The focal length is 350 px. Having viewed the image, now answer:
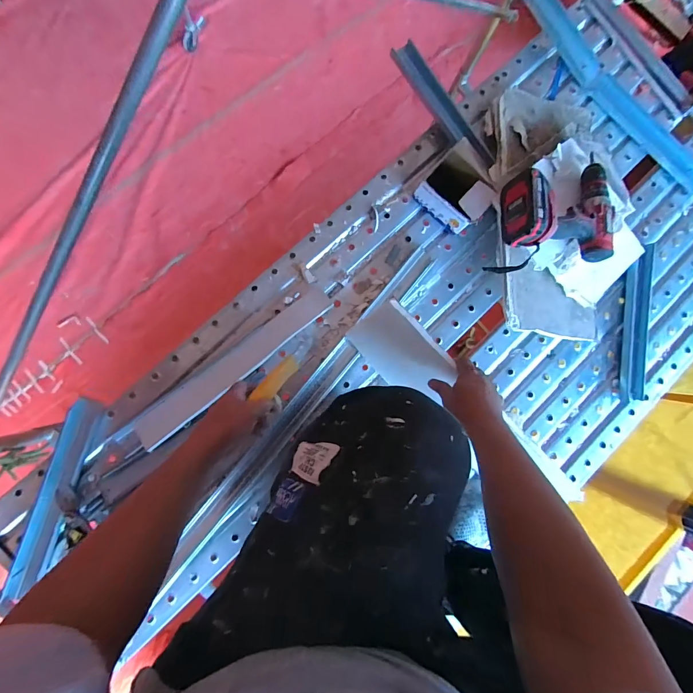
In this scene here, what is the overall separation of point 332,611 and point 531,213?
627 millimetres

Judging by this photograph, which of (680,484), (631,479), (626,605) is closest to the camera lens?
(626,605)

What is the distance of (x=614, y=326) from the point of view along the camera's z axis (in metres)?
0.78

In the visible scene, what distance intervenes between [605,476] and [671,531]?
0.33 metres

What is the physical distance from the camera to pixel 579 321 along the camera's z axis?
0.72 meters

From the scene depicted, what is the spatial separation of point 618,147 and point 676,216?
0.21m

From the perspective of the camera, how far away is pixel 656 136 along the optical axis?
831mm

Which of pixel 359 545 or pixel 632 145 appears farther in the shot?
pixel 632 145

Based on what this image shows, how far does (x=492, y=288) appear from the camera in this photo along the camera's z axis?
2.501 feet

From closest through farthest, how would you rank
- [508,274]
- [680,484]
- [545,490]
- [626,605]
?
[626,605], [545,490], [508,274], [680,484]

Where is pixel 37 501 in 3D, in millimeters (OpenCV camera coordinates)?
(-557, 279, 631)

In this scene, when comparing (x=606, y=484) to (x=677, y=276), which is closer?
(x=677, y=276)

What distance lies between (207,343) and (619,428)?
0.90m

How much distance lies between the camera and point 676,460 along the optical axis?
124.0 cm

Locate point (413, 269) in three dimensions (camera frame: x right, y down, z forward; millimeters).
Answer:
(140, -162, 735)

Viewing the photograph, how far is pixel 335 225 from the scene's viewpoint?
0.73 metres

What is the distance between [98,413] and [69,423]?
1.84 inches

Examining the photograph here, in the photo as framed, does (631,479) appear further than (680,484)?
Yes

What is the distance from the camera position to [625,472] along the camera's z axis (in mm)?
1350

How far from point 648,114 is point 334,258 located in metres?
0.84

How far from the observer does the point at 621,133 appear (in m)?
0.83

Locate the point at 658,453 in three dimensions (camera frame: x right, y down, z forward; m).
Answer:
(1.163, 0.398, 1.306)

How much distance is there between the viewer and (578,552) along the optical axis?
12.11 inches
